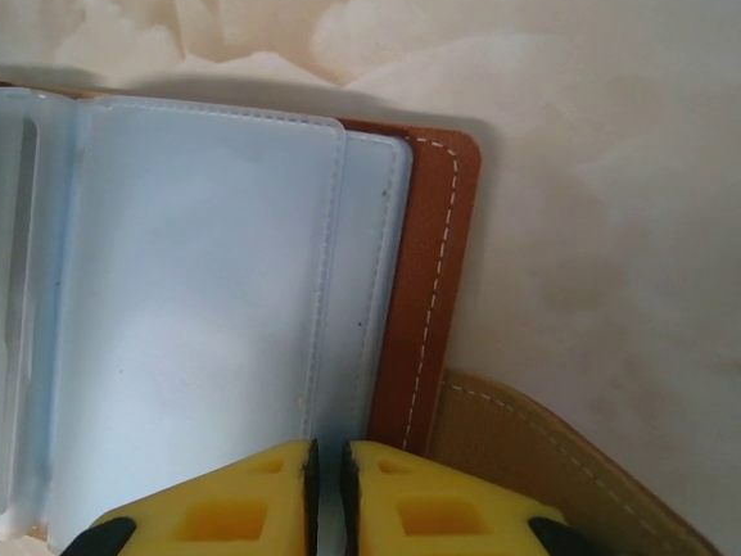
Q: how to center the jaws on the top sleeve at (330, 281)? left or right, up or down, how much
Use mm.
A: Left by 1 millimetre and up by 33 millimetres.
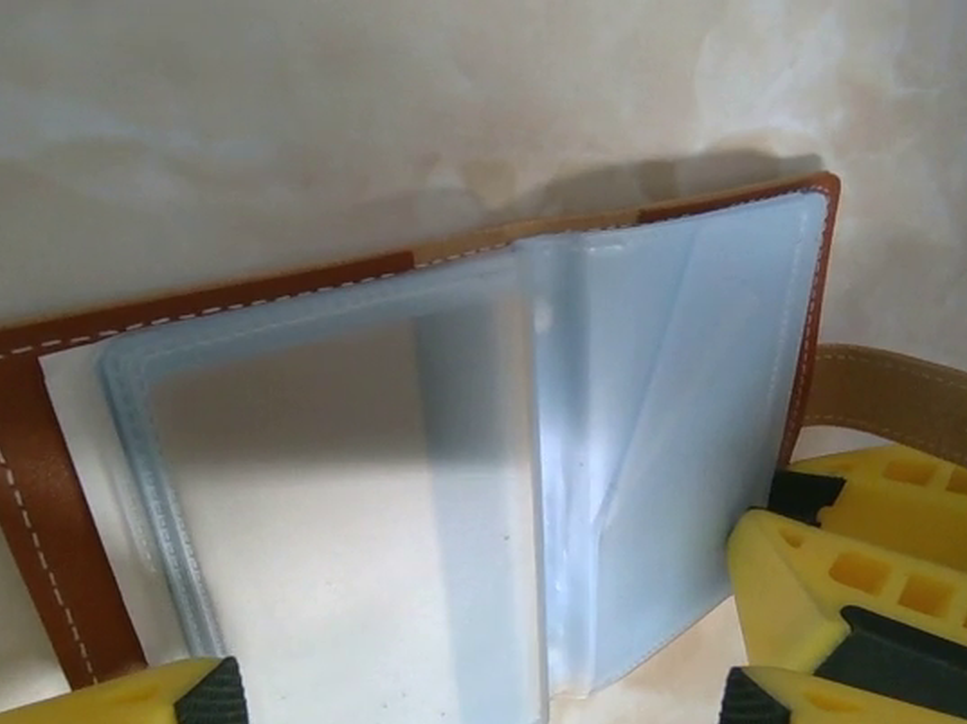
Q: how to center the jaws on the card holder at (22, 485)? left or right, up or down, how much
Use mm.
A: Left by 58 millimetres and up by 28 millimetres.
